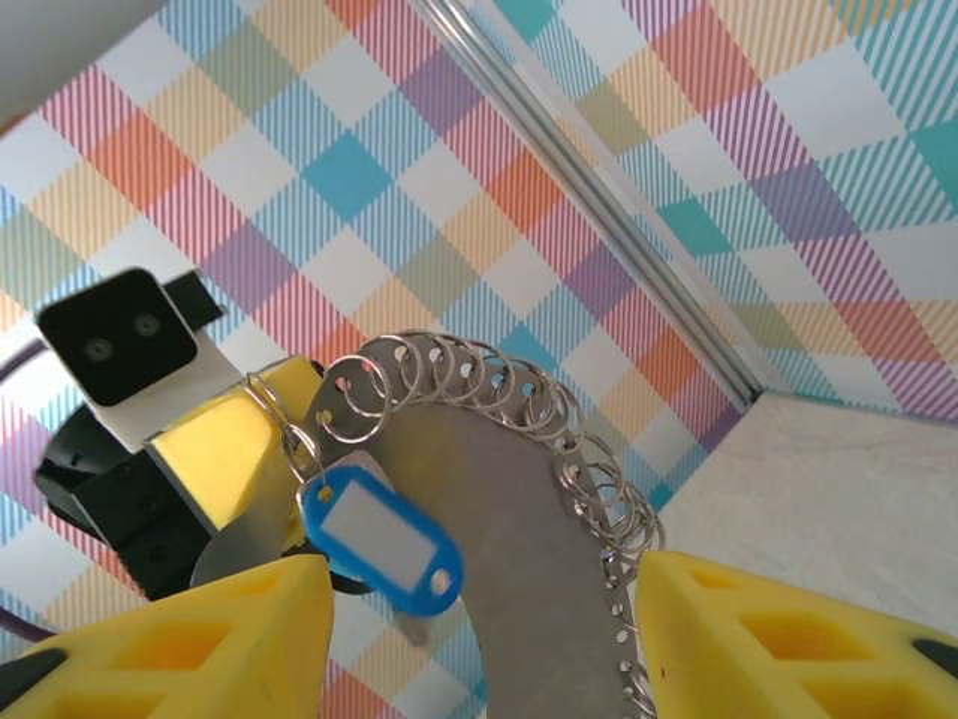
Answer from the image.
will need to grip the blue plastic tag, how wide is it
Round it. -> approx. 1 inch
Whats the length of the blue plastic tag
Round it. -> approx. 2 inches
